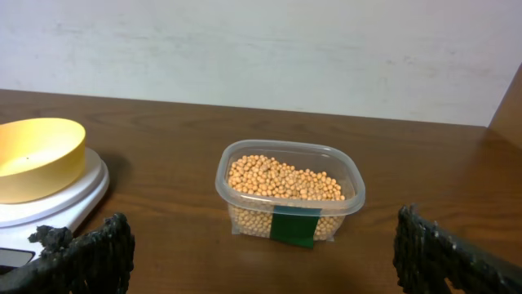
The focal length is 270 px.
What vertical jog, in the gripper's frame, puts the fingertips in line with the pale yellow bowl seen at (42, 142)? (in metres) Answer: 0.062 metres down.
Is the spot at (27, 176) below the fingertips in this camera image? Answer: No.
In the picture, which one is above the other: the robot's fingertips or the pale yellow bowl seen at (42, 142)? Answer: The pale yellow bowl seen at (42, 142).
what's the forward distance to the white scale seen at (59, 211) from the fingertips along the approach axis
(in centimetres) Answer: 14.9 centimetres.
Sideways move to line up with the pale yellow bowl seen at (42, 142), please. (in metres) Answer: 0.273 metres to the left.
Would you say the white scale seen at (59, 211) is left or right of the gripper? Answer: Left.
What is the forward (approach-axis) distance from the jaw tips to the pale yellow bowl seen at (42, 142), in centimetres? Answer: 22.7 centimetres.
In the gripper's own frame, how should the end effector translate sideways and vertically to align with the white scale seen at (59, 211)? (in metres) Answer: 0.211 metres to the left; 0.107 metres down.
